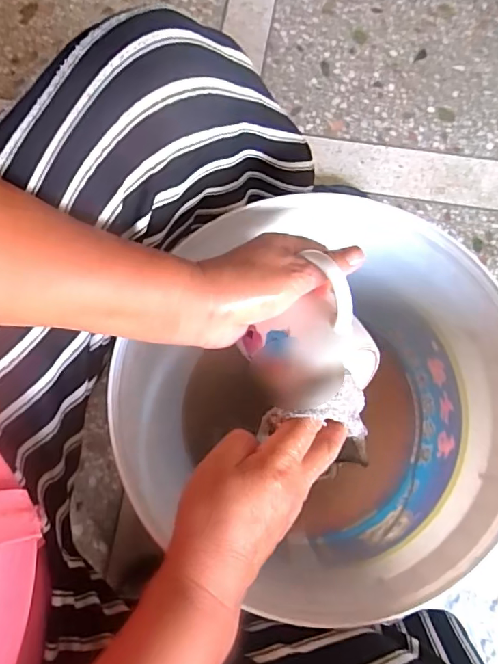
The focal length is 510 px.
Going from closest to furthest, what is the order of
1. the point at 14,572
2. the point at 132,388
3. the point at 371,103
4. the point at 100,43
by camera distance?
1. the point at 14,572
2. the point at 100,43
3. the point at 132,388
4. the point at 371,103

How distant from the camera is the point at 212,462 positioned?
295 millimetres

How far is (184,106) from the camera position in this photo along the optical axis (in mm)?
303

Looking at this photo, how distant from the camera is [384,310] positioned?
540 millimetres

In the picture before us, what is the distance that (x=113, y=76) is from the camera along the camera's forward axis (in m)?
0.292

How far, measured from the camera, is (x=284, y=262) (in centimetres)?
32.3

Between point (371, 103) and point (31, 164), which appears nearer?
point (31, 164)

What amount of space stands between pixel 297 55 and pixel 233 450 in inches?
29.49

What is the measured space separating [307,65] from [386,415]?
0.576 m

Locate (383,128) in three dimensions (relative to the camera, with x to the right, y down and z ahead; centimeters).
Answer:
(21.0, -31.6, 79.2)

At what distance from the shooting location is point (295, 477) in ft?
0.972

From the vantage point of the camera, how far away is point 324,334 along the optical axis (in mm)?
330

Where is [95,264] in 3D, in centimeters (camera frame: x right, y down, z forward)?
(-8.7, -3.8, 29.1)

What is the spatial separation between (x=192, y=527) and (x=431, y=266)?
0.869 ft

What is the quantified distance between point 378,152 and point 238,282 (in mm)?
572

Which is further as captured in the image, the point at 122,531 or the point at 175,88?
the point at 122,531

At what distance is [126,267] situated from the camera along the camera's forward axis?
0.971 ft

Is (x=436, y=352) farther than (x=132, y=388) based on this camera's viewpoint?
Yes

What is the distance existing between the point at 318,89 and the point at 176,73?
0.594 metres

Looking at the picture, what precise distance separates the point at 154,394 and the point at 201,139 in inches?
8.67

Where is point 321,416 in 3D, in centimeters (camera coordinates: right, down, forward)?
(4.3, 5.0, 30.5)

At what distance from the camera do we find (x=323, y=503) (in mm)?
617

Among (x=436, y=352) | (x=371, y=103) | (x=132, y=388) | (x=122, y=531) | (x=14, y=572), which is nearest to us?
(x=14, y=572)
